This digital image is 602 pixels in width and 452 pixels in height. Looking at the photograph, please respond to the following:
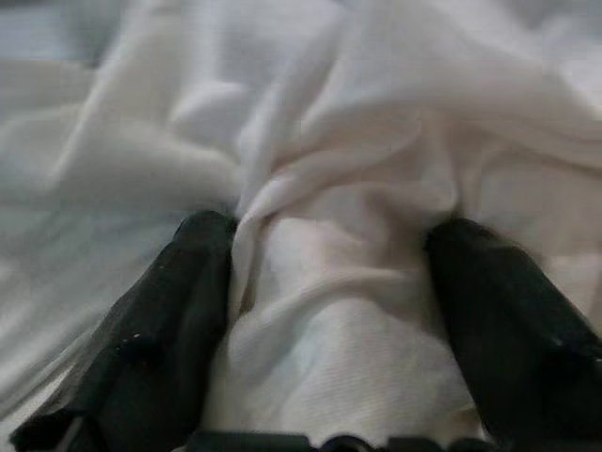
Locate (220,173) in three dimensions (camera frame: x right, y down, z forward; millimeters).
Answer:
(-18, -11, 88)

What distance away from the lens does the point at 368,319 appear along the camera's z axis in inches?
2.63

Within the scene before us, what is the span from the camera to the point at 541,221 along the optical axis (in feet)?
0.28

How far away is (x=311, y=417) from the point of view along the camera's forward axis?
0.06 m

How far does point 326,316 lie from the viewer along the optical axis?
0.07 meters

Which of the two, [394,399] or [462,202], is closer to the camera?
[394,399]

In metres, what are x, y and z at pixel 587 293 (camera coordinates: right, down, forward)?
(0.060, 0.015, 0.079)

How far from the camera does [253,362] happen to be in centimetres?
6.8

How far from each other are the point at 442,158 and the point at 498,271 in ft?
0.10

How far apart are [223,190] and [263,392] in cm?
4.5

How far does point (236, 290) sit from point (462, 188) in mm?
56

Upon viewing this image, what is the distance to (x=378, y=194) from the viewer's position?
0.08 meters

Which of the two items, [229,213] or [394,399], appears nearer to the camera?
[394,399]

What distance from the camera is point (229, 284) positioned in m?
0.08

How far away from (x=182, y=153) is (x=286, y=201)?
0.091ft

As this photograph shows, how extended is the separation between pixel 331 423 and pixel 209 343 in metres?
0.03

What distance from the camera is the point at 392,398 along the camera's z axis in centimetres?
6.2

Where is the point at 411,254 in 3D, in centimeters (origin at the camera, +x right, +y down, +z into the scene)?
(2.6, 0.8, 8.9)

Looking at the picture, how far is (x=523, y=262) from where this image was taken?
71 millimetres
